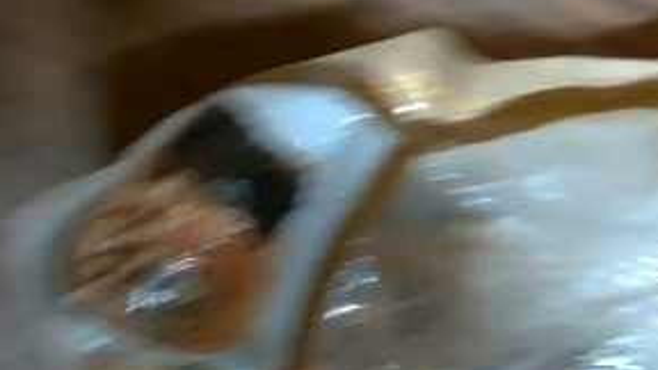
**Depth of point (624, 14) from the viewer?
A. 470 millimeters B. 242 millimeters C. 910 millimeters D. 125 millimeters**
D. 125 millimeters

**Depth reading at point (117, 190)?
A. 227 millimeters B. 130 millimeters**
B. 130 millimeters

**Can you tell how far point (305, 325) is from the camera?
A. 133 millimeters B. 84 millimeters**
A. 133 millimeters

**Could you estimate how far point (295, 197) is from the camera?
A. 194 millimeters B. 126 millimeters**
B. 126 millimeters

**Distance of point (305, 103) from the lens?
A. 120 millimeters B. 71 millimeters**
A. 120 millimeters

